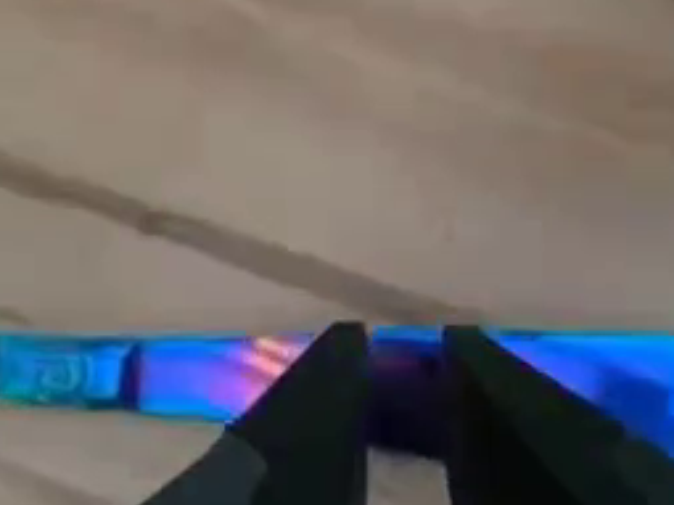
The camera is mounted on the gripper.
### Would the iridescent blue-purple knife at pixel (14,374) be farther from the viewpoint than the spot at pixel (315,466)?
yes

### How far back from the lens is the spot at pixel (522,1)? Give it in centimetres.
about 14.2 centimetres

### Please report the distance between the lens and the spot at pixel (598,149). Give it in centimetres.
about 13.6 centimetres

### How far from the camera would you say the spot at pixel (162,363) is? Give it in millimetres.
about 129 millimetres

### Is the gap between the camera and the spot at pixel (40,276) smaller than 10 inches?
yes

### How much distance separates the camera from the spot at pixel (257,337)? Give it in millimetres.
about 129 millimetres

